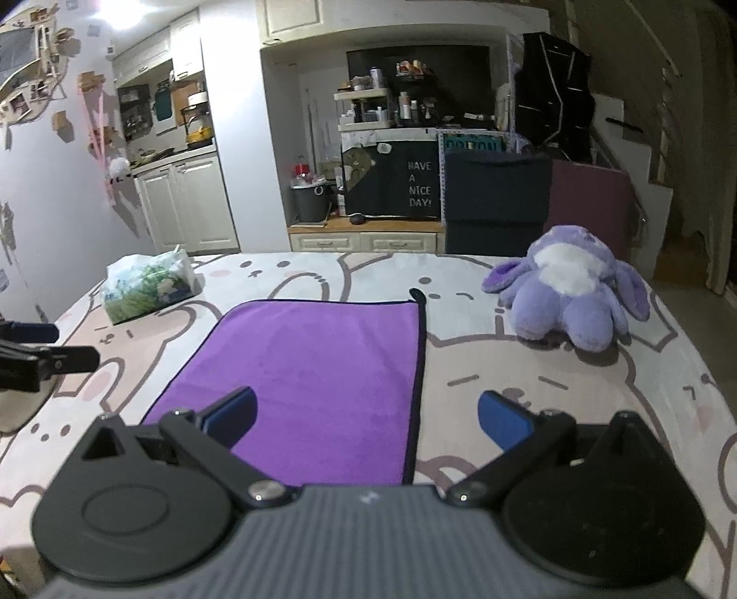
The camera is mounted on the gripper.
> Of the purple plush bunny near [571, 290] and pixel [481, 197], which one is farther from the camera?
pixel [481, 197]
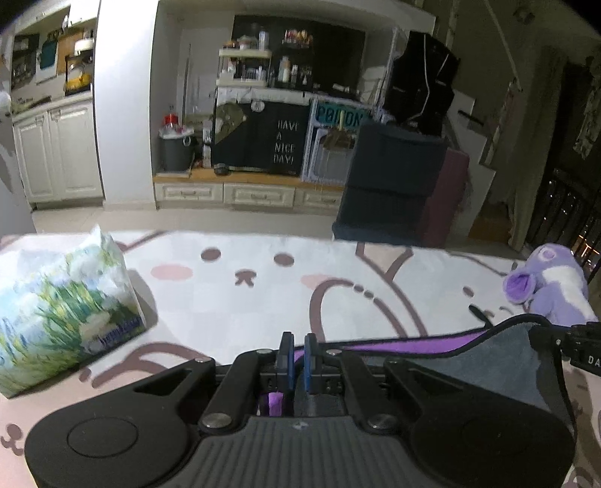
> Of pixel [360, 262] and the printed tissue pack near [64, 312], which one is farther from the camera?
pixel [360, 262]
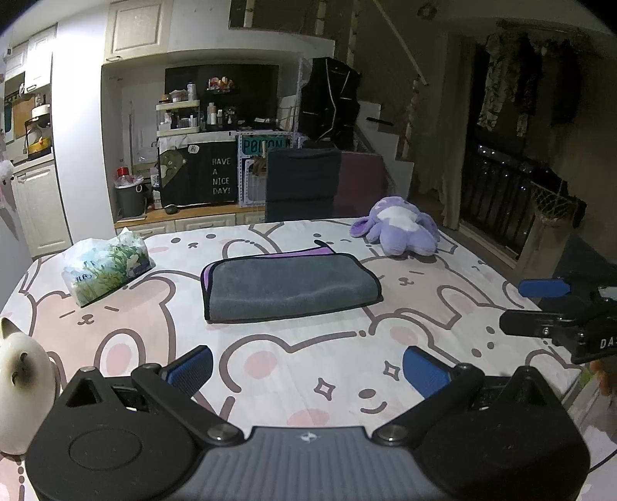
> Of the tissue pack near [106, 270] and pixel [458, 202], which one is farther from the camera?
pixel [458, 202]
